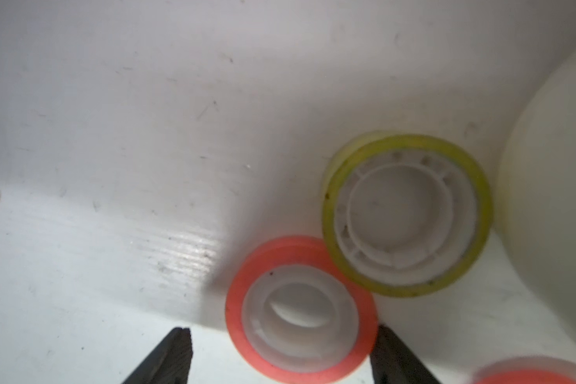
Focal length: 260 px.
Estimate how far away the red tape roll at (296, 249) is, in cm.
8.9
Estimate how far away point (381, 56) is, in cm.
7.6
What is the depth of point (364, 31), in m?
0.07
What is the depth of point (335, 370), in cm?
9.3
